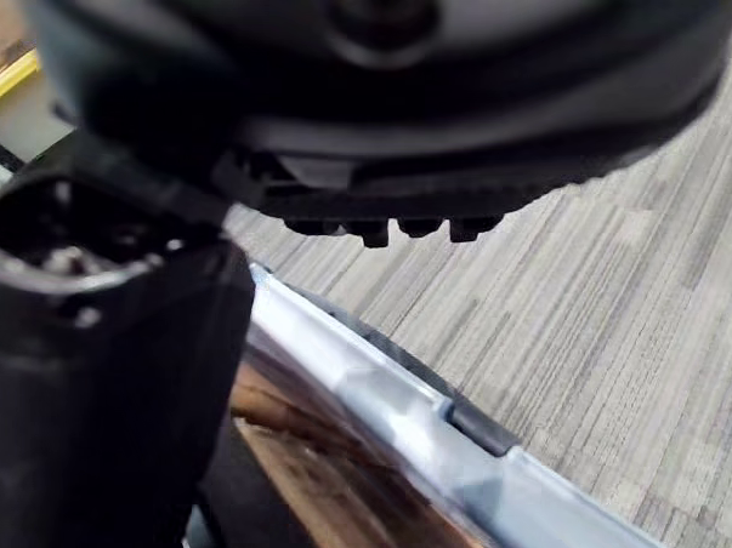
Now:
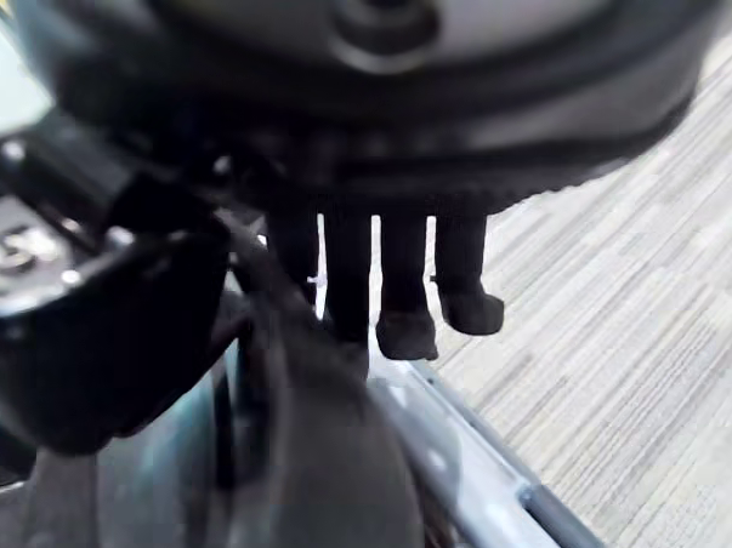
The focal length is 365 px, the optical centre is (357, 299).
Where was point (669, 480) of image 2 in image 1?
[606, 384]
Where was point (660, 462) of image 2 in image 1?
[597, 370]
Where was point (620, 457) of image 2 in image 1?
[563, 373]
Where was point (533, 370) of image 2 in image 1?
[480, 312]
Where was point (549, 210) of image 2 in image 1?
hidden
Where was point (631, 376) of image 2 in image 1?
[563, 300]
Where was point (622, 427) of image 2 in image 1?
[561, 346]
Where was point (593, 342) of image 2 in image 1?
[527, 277]
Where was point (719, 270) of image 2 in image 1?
[626, 192]
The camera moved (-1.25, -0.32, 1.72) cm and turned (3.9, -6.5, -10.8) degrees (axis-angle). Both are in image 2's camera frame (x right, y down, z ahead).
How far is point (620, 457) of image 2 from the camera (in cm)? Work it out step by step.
In image 1: (563, 373)
Lens distortion: small
Without the rotation = (563, 373) rotated by (-3.9, 6.5, 10.8) degrees = (604, 451)
Disparity in x = 604 - 620 = -16 px
Pixels from centre = 604 - 357 = 247 px
Depth = (focal length * move right - pixels from centre * move ahead) / disparity = (365 * (-1.25) - 247 * 1.72) / (-16) = (-456.25 - 424.84) / (-16) = -881.09 / (-16) = 55.1 cm
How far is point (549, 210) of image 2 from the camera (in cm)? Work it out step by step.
In image 1: hidden, so can't triangulate
Depth by eye ≈ 93.9 cm
